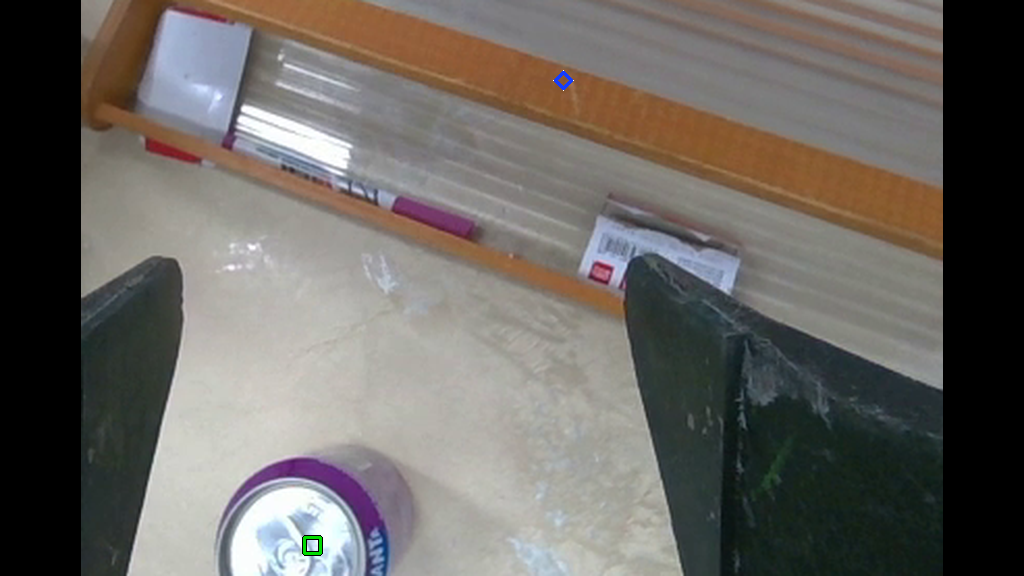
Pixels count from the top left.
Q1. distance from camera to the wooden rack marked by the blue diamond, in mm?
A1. 270

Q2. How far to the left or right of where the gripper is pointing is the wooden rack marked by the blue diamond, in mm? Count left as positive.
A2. -53

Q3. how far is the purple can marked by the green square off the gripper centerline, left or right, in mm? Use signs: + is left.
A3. 33

